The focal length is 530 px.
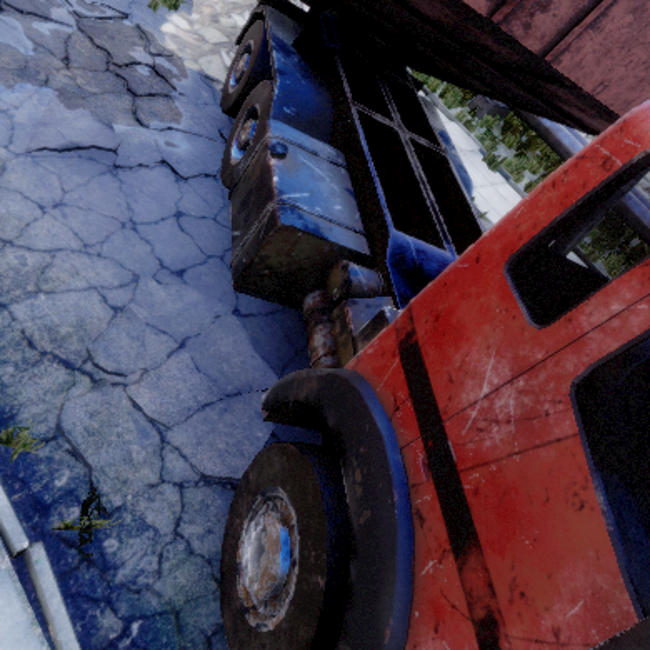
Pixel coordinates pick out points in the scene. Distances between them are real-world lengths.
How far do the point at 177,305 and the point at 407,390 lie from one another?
291 cm

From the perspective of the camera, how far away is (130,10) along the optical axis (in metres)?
7.30

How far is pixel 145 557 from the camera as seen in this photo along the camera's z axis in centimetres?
347

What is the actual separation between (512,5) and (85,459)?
387 cm

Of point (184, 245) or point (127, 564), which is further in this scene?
point (184, 245)

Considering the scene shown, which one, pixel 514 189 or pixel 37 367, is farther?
pixel 514 189

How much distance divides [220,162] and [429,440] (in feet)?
16.7

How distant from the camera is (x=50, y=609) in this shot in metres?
2.92

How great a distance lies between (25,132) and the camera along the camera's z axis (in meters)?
4.86

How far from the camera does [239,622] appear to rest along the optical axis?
128 inches

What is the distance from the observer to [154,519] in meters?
3.62

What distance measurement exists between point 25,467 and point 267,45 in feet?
17.3

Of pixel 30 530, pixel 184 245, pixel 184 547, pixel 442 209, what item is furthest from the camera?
pixel 442 209

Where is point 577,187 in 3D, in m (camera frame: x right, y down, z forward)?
(0.89, -0.50, 1.89)

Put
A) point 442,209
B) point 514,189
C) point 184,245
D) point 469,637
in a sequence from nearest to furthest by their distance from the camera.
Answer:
point 469,637
point 184,245
point 442,209
point 514,189

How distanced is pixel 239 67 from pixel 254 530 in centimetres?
580

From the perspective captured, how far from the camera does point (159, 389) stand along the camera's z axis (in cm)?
415

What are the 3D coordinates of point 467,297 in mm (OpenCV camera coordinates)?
(579, -123, 2204)

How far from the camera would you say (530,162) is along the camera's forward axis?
1404 centimetres

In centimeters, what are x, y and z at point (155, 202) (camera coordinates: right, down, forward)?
(-175, -128, 533)

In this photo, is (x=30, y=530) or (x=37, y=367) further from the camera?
(x=37, y=367)

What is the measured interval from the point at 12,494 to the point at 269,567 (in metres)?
1.60

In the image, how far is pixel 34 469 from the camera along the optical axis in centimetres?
336
